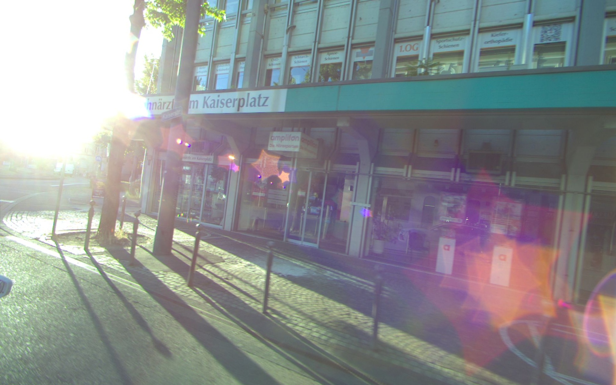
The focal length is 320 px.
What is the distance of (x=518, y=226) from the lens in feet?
24.6

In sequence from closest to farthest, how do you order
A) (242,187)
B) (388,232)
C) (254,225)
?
(388,232) → (242,187) → (254,225)

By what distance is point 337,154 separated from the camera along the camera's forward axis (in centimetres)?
975

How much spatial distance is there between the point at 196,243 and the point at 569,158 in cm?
899

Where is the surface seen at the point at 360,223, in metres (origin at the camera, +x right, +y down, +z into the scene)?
(1.43, 0.60, 8.82)

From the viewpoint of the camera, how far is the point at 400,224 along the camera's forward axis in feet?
36.7

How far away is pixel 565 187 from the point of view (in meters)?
6.78

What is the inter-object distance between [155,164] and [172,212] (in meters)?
7.69

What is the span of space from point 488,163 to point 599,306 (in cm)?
364

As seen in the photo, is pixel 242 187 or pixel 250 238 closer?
pixel 250 238

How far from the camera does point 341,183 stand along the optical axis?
54.5 feet

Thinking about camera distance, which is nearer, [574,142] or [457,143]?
[574,142]

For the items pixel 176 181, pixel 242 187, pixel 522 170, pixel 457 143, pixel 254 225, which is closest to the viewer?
pixel 176 181

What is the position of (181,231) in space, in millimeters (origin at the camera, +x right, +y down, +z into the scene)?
(-4019, 912, 9929)

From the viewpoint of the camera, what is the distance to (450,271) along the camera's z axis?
811cm

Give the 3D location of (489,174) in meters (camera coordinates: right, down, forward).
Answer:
(4.22, -0.61, 7.42)

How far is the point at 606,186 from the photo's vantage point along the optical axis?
659 centimetres

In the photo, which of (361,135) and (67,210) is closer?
(361,135)

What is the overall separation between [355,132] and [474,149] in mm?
3173

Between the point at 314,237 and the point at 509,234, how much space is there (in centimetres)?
675

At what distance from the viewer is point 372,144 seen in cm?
871

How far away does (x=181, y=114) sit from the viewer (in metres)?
6.24

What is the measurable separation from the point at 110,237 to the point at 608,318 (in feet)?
33.5
